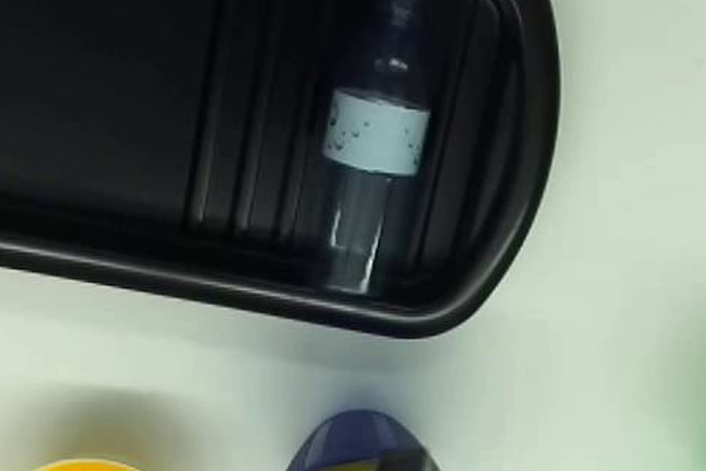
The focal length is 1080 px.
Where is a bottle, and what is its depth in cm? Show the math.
Location: (381, 97)
Opposite edges: (326, 127), (423, 146)
Apparent size = sqrt((423 - 326)**2 + (146 - 127)**2) = 99 px
True size ~ 3.6 cm
Depth = focal length * true size / apparent size = 1080 * 3.6 / 99 = 39.3 cm
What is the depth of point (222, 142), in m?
0.419
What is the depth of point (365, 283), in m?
0.424
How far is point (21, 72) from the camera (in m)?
0.403
